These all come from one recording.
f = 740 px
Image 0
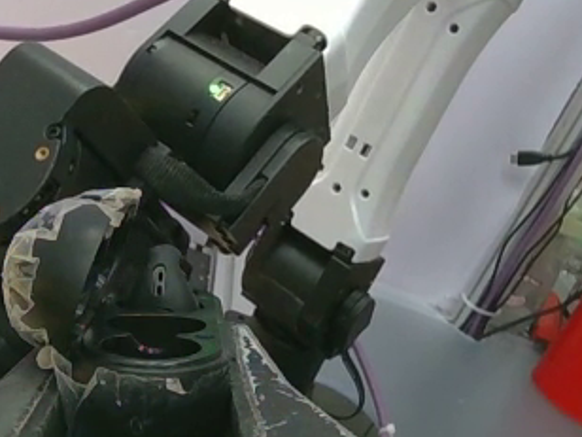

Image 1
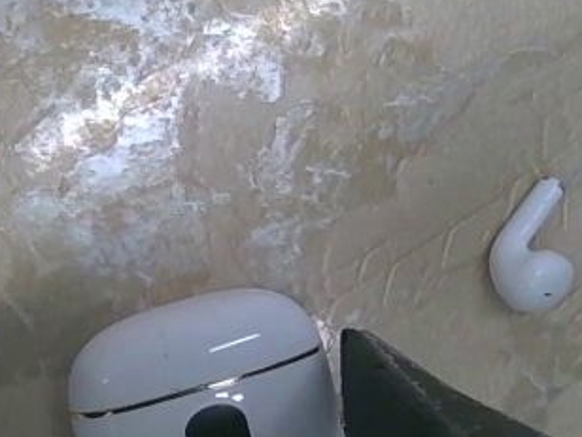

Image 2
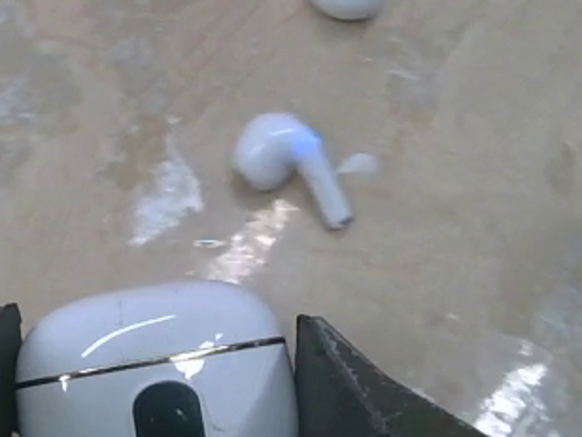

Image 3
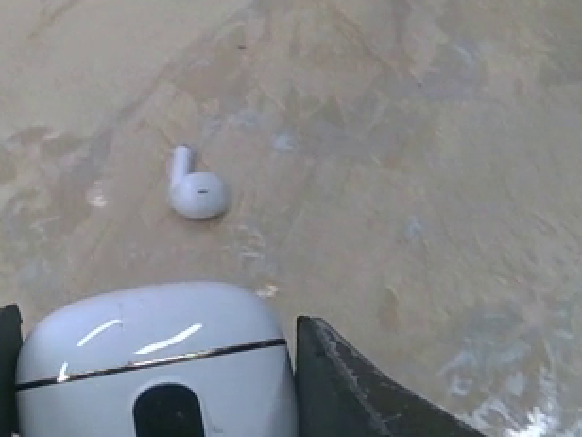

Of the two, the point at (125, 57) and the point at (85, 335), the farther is the point at (125, 57).
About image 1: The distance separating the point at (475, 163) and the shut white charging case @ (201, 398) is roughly 8.6 cm.
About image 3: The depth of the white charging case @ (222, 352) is 13.3 cm.
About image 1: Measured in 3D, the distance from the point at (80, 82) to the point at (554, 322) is 12.4 cm.
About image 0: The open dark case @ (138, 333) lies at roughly 10.9 cm from the camera.
